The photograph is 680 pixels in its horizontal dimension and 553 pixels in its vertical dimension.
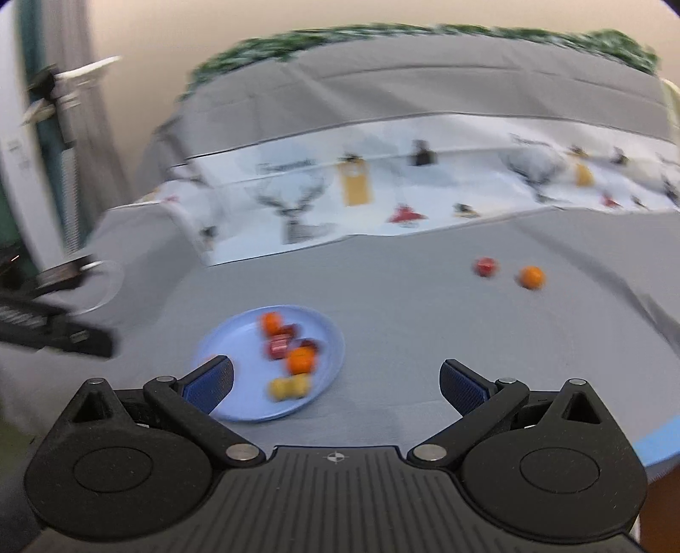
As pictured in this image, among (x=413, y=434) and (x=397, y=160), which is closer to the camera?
(x=413, y=434)

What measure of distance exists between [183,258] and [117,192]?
63.8 cm

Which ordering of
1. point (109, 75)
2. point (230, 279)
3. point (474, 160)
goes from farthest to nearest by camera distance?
point (109, 75) > point (474, 160) > point (230, 279)

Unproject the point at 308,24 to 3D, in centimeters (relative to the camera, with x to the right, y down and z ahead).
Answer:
(-8.0, -72.8, 66.5)

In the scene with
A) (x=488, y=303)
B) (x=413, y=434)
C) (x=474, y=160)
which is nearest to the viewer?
(x=413, y=434)

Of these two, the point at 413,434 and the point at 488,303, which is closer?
the point at 413,434

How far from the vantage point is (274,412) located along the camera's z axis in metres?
0.322

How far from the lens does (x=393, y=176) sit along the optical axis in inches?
27.32

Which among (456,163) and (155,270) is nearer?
(155,270)

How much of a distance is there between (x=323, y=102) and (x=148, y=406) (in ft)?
2.392

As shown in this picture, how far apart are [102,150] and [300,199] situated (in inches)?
30.60

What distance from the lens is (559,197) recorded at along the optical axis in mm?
636

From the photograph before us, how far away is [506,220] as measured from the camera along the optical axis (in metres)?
0.606

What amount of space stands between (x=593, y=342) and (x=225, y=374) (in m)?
0.434

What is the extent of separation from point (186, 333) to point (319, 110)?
55.1cm

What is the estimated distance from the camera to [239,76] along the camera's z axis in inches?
25.49

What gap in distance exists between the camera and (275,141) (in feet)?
2.263

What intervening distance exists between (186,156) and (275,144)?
0.765 ft

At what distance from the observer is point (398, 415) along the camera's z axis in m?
0.307

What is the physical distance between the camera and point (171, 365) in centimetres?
40.3

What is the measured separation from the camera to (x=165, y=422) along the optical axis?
0.070 m

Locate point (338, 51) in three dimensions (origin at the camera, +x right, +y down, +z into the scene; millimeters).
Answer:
(2, -553, 608)

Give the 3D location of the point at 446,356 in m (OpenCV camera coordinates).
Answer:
(0.132, 0.086, 0.364)
